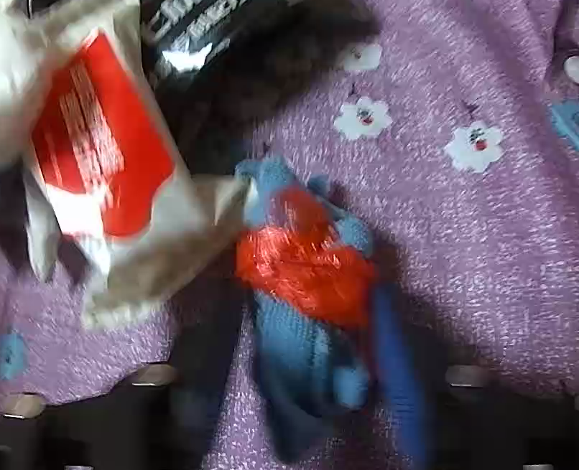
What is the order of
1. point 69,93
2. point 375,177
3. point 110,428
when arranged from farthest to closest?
point 375,177 → point 69,93 → point 110,428

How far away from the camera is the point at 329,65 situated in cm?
17.2

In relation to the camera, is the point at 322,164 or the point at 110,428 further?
the point at 322,164

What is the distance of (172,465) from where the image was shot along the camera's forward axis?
74 mm

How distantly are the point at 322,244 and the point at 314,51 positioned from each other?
0.10 metres

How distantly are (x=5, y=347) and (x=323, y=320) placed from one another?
156 mm

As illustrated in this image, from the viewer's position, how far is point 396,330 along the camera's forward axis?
99 mm

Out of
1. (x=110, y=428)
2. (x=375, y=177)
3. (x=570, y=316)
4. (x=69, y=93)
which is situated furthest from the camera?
(x=375, y=177)

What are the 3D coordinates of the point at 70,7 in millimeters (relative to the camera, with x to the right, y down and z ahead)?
(-85, -84, 138)

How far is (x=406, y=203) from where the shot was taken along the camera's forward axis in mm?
146

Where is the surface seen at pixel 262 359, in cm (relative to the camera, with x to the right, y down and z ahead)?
(-0.7, 3.3, 11.4)

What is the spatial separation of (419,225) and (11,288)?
0.18 m

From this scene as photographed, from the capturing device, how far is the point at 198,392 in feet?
0.27

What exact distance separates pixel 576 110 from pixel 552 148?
0.03 metres

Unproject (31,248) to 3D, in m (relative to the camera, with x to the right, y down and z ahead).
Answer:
(-0.105, 0.009, 0.160)

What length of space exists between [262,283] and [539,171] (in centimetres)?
9.0

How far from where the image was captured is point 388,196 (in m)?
0.15

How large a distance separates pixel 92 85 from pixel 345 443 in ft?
0.46

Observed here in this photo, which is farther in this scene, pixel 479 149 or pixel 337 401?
pixel 479 149

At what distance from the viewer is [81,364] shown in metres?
0.16

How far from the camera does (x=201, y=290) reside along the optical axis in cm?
15.6

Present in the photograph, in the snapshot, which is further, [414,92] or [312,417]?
[414,92]

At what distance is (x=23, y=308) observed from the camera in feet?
0.57
